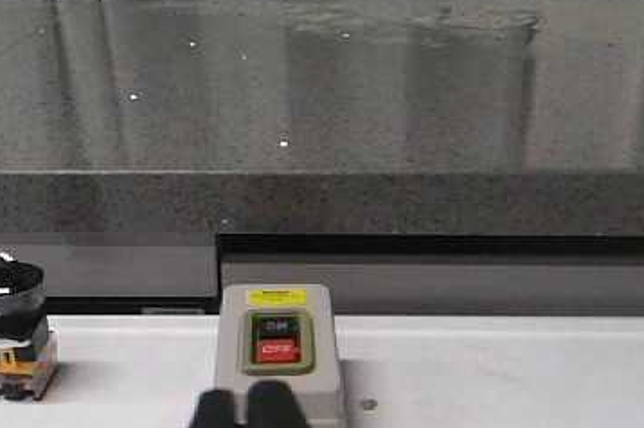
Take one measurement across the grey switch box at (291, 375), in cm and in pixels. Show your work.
Real size ≈ 5.5 cm
Opposite edges: (216, 375), (340, 375)
Size in pixels = 340 - 216 = 124 px
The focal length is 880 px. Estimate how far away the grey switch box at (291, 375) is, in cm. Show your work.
Depth = focal length × real size / size in pixels = 880 × 5.5 / 124 = 39.0 cm
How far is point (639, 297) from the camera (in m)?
0.531
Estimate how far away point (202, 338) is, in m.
0.517
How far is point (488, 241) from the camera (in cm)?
52.8
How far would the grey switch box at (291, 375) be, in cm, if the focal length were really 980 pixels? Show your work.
Depth = focal length × real size / size in pixels = 980 × 5.5 / 124 = 43.5 cm
